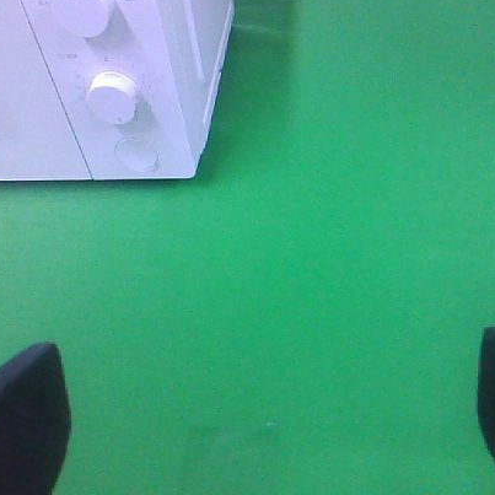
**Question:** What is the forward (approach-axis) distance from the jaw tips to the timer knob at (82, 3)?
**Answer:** 31.8 centimetres.

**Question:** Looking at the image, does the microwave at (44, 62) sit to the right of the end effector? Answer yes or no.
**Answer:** No.

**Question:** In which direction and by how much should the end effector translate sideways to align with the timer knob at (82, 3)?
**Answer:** 10.8 centimetres left.

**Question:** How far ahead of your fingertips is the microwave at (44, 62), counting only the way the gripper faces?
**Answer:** 36.2 centimetres.

